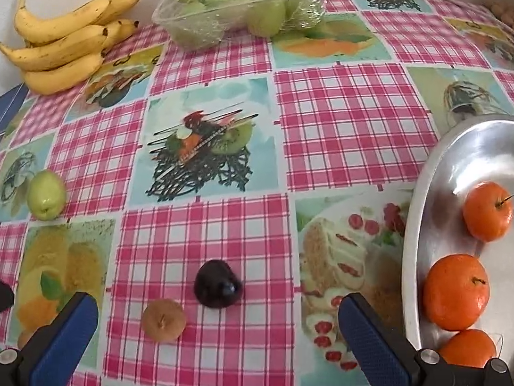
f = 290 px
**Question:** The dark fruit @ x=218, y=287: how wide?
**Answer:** approximately 25 mm

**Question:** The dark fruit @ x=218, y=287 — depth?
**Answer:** approximately 151 mm

